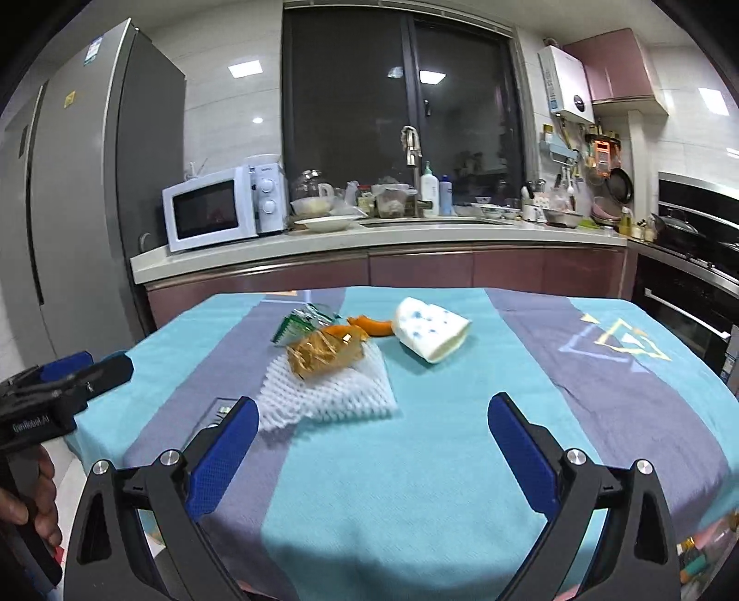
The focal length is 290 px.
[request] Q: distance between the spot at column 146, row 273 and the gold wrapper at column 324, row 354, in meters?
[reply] About 0.80 metres
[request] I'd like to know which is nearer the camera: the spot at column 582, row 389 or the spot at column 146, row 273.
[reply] The spot at column 582, row 389
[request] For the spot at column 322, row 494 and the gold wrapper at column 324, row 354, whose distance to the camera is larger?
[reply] The gold wrapper at column 324, row 354
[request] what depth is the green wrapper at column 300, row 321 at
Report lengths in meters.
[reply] About 0.35 metres
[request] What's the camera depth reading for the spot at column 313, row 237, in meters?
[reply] About 0.76 metres
